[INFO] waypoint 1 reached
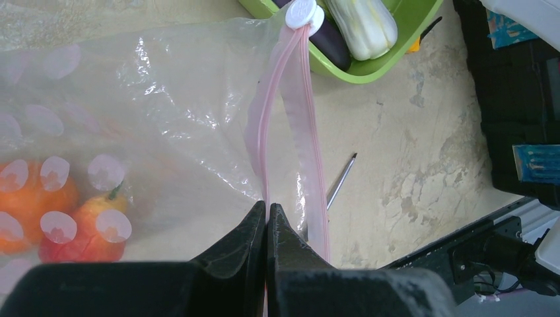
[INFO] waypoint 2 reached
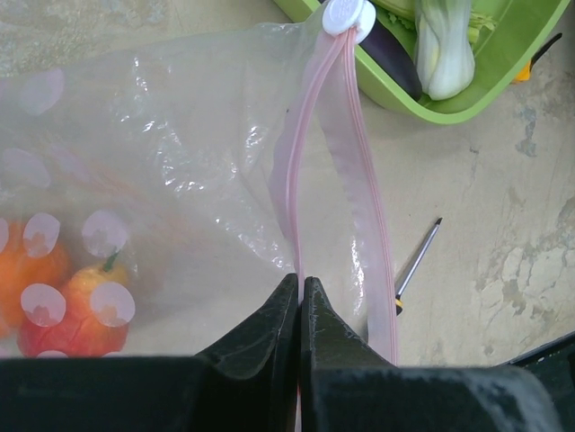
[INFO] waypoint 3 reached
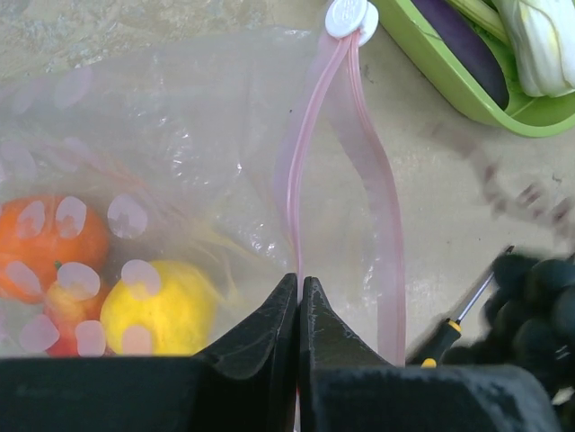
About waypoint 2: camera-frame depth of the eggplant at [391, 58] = 33 cm.
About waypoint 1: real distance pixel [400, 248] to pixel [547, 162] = 25 cm.
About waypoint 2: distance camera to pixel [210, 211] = 32 cm.
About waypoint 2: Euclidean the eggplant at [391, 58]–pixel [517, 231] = 26 cm.
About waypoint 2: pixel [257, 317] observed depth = 10 cm.
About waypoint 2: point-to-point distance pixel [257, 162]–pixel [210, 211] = 6 cm.
